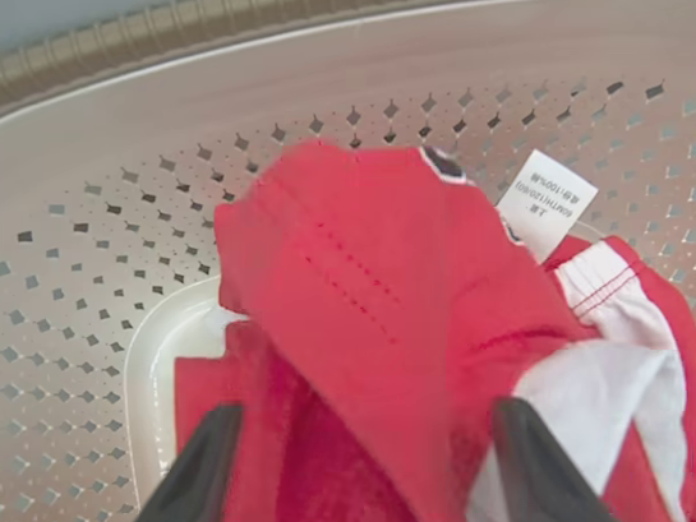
Is the distance from the camera to the surface at (x=493, y=166) greater than the distance to the surface at (x=635, y=139)? Answer yes or no.
Answer: Yes.
Guess how far the surface at (x=586, y=129) is from the lens. A rough figure will do.
Answer: Around 0.20 m.
Work out how far the surface at (x=646, y=114) is from the surface at (x=586, y=129). A rough figure will do.
Answer: Around 0.02 m.
Compute the depth of the surface at (x=646, y=114) in camera coordinates. A rough figure will do.
Answer: Around 0.19 m.
